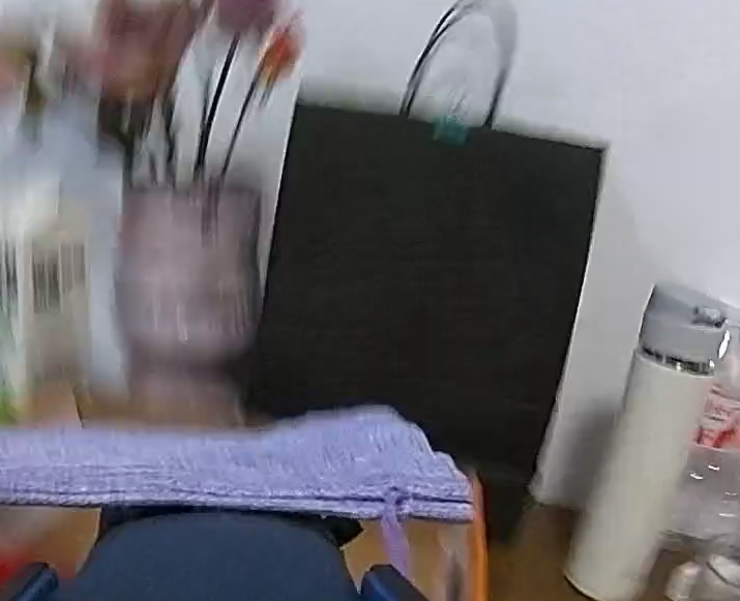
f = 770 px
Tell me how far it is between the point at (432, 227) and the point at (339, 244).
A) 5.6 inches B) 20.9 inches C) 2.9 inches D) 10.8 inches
C) 2.9 inches
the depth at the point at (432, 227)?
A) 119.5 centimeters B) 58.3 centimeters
B) 58.3 centimeters
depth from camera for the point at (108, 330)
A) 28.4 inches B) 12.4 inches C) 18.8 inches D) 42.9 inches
A) 28.4 inches
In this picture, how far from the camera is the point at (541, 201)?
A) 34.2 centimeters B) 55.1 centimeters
B) 55.1 centimeters
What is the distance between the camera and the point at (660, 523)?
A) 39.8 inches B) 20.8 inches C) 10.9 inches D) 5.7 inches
B) 20.8 inches
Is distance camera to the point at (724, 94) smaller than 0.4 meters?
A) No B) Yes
A) No
